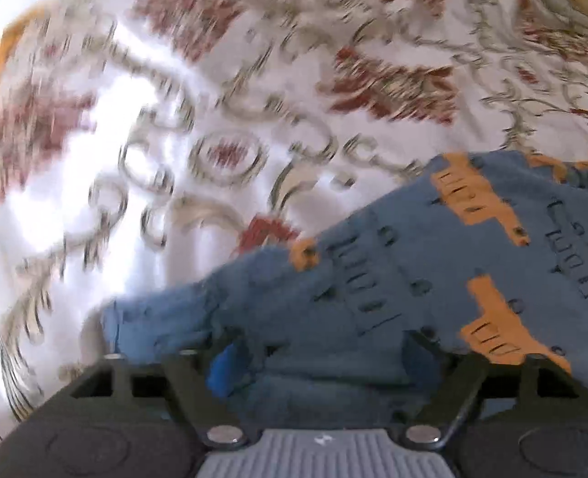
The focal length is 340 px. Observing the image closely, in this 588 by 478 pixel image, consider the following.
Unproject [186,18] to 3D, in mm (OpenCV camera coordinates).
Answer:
(-151, -297, 371)

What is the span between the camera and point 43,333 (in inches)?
5.21

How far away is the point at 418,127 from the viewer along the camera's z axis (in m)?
0.287

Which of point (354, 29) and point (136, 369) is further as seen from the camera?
point (354, 29)

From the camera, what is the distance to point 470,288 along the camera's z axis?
0.577 ft

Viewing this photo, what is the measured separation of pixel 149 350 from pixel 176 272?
0.226 ft

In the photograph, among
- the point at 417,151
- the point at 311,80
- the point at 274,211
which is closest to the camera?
the point at 274,211

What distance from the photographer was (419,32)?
16.57 inches

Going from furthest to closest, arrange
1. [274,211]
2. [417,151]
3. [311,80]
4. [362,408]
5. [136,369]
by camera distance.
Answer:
[311,80], [417,151], [274,211], [362,408], [136,369]

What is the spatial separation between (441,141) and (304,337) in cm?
21.2

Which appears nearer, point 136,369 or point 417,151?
point 136,369

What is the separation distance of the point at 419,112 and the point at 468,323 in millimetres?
222

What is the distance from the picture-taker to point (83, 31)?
1.006 ft

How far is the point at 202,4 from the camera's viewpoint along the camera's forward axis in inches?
15.28

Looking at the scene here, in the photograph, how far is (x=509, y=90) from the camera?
31.5 centimetres

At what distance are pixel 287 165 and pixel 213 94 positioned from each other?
0.520 feet

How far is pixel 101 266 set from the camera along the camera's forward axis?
17.3 cm

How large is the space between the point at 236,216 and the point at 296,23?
0.994 feet

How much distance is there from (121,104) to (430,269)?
0.291 meters

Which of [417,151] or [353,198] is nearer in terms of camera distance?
[353,198]

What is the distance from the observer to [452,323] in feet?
0.539

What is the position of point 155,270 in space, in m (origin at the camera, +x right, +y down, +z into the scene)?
(-0.085, 0.018, 0.195)

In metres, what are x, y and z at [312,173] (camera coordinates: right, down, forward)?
(0.014, -0.050, 0.256)
